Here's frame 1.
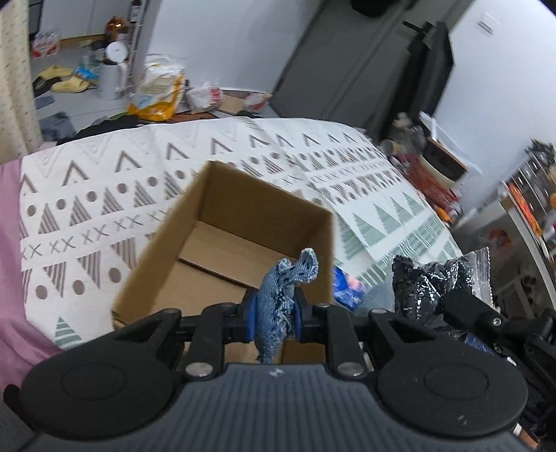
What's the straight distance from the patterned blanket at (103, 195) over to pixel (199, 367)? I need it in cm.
30.8
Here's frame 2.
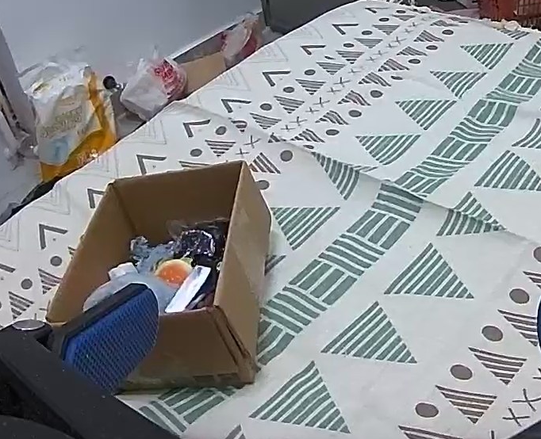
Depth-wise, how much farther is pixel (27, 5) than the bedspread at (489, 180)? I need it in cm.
85.8
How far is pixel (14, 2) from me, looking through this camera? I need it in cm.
140.3
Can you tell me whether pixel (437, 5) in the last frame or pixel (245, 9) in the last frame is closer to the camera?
pixel (437, 5) in the last frame
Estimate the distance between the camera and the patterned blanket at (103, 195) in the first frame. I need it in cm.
27.9
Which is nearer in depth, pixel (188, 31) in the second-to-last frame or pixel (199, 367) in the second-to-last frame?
pixel (199, 367) in the second-to-last frame
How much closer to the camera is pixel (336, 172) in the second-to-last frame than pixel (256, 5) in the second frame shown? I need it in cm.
143.8
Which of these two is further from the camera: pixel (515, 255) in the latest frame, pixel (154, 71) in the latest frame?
pixel (154, 71) in the latest frame
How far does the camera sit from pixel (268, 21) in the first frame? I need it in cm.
106.5
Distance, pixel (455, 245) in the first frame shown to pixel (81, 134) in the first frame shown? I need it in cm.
129.8
